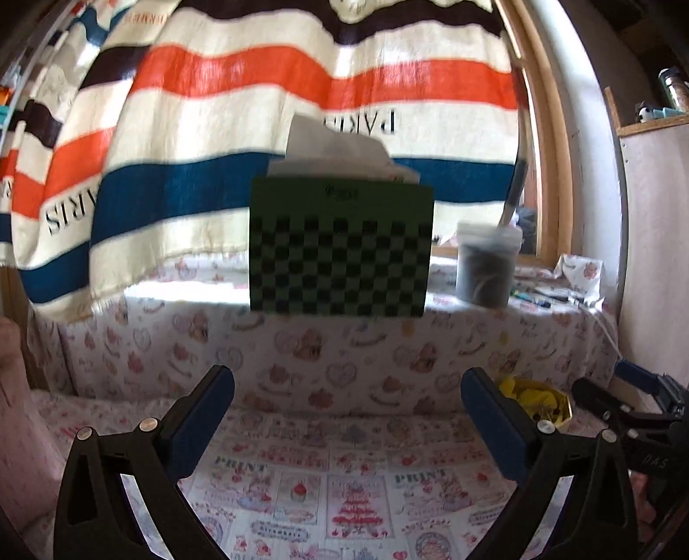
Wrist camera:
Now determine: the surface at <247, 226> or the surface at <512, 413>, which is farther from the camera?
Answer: the surface at <247, 226>
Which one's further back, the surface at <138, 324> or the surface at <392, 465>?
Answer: the surface at <138, 324>
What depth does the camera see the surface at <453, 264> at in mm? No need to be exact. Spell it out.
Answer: three hundred ninety millimetres
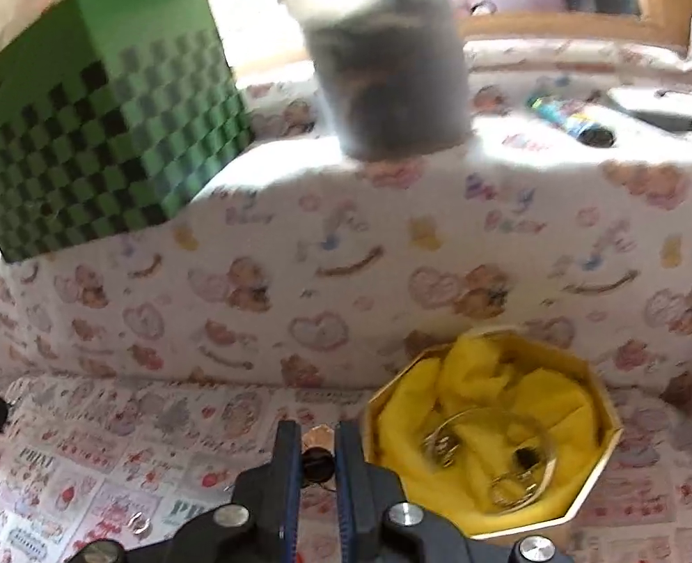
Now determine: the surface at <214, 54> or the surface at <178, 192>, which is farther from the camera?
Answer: the surface at <214, 54>
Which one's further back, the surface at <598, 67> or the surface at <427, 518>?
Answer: the surface at <598, 67>
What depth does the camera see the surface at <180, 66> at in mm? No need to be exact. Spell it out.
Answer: two hundred ten millimetres
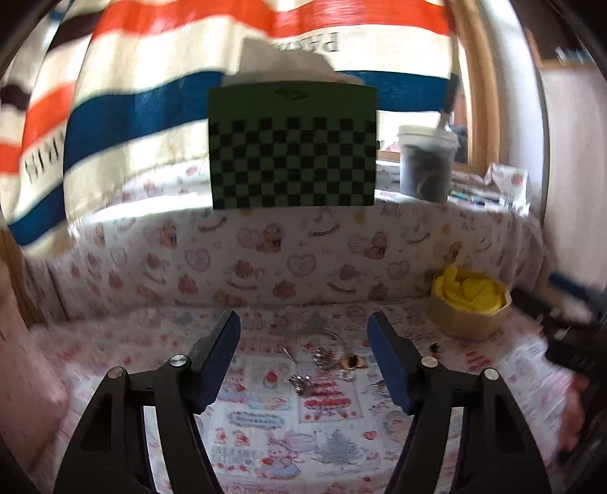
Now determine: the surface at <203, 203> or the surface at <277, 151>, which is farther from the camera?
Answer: the surface at <203, 203>
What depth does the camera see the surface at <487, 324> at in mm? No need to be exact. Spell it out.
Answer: one hundred ninety-nine millimetres
